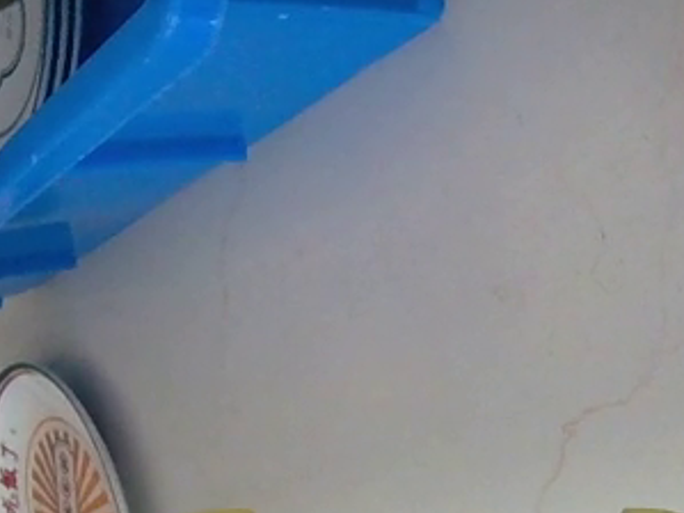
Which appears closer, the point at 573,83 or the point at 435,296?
the point at 573,83

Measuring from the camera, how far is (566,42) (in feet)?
0.742

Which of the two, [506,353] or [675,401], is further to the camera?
[506,353]

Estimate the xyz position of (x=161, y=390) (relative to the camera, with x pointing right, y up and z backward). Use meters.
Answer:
(-0.079, -0.059, -0.407)

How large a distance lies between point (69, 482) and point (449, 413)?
278 millimetres

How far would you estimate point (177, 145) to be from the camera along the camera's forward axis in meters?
0.293

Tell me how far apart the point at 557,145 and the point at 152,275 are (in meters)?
0.222

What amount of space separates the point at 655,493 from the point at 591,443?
0.069 ft

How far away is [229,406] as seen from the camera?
14.42 inches

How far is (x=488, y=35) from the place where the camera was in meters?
0.245

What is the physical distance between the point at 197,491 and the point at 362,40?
0.739 feet

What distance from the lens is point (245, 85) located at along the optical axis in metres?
0.259

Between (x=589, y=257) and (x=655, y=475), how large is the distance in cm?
5.7

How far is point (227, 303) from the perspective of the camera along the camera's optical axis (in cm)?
35.9

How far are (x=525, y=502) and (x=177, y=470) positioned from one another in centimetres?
19.5

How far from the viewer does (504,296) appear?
252mm

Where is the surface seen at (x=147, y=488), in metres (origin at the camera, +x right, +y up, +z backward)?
(-0.089, -0.108, -0.429)

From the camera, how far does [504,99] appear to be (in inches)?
9.59

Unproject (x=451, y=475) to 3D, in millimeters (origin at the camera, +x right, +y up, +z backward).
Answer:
(34, -67, -277)

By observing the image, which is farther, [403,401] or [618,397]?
[403,401]

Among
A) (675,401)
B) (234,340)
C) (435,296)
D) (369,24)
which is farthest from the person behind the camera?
(234,340)

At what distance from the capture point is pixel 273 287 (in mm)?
335

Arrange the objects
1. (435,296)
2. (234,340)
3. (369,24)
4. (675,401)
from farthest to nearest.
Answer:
(234,340)
(435,296)
(369,24)
(675,401)
